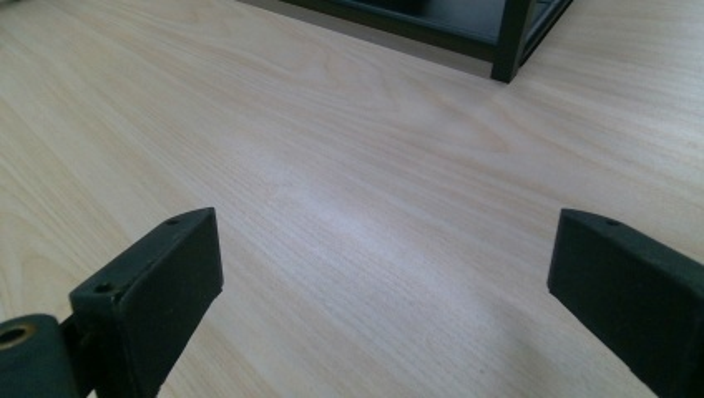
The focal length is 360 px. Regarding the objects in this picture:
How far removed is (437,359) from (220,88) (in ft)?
0.616

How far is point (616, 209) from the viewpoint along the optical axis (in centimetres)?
13.6

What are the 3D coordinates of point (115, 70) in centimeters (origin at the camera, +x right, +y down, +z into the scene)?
(-16.3, -8.8, 24.7)

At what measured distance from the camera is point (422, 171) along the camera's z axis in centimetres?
15.9

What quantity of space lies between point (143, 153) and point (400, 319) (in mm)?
160

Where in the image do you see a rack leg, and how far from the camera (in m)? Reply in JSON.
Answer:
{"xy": [512, 42], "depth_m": 0.165}

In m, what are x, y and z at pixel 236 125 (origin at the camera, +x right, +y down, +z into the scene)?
(-0.062, -0.040, 0.195)

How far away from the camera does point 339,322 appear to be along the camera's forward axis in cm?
12.7

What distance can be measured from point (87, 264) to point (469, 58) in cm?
21.3

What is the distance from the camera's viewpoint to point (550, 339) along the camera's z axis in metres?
0.114

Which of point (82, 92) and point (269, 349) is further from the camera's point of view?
point (82, 92)

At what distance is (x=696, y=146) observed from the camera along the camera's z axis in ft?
0.479

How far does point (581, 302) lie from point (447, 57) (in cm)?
15.6

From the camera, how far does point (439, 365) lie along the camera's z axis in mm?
115

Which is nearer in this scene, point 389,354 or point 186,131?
point 389,354

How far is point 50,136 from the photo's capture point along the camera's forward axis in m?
0.215

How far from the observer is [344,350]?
0.121 meters

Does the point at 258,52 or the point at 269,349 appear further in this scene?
the point at 258,52
